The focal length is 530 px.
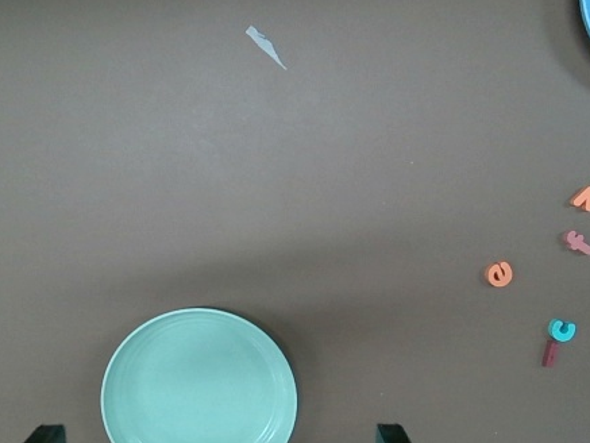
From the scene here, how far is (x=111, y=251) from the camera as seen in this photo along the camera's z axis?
52.1cm

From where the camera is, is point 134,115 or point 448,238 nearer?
point 134,115

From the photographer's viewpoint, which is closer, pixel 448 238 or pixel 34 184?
pixel 34 184

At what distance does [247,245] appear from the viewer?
0.534 m

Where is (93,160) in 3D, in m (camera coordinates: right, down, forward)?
(-0.201, -0.061, 0.511)

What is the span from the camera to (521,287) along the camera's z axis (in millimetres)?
564

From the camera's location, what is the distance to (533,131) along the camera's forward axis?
55.2cm

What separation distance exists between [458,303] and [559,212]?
0.140 m

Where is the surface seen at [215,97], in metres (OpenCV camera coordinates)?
(-0.079, -0.122, 0.518)

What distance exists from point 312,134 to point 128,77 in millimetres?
190

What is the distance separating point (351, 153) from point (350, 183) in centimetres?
3.0

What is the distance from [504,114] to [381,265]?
0.644ft

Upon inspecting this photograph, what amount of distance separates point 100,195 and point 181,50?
0.164 meters

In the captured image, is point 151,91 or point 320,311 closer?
point 151,91

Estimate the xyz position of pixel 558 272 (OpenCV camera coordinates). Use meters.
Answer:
(0.275, 0.054, 0.567)

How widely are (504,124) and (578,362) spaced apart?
0.878 feet

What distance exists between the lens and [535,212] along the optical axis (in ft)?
1.835

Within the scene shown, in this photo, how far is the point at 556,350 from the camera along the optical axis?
57.4 cm

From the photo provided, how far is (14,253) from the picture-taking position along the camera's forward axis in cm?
51.1

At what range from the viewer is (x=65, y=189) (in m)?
0.511

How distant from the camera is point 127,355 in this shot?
0.515m
